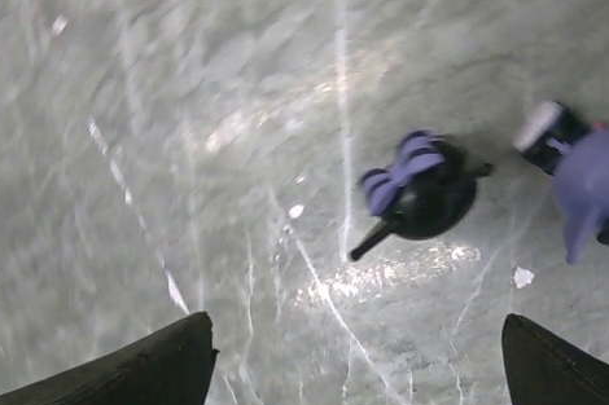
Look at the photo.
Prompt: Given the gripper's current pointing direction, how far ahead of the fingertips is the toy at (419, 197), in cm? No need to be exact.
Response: 4

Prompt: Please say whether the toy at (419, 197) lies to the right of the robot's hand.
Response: Yes

